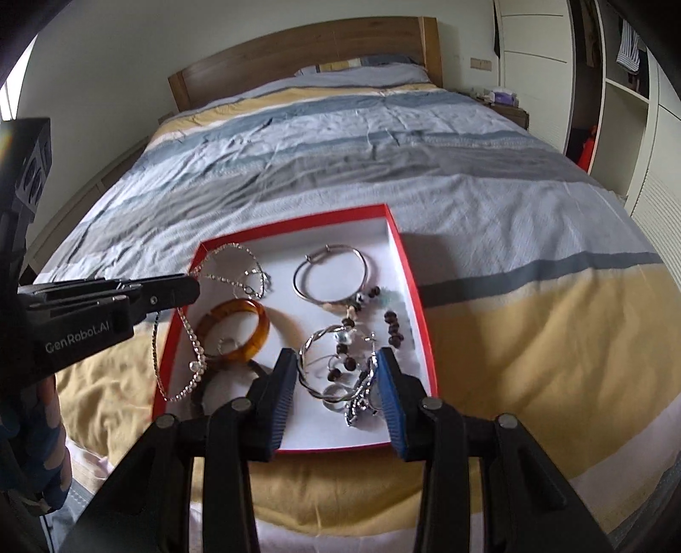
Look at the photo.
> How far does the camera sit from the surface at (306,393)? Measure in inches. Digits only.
7.2
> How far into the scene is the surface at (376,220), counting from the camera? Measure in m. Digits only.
0.253
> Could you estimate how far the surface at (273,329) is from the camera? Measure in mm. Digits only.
221
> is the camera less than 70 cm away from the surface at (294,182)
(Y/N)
Y
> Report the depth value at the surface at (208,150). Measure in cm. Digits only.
69.9
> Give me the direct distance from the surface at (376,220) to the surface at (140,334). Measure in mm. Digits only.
292
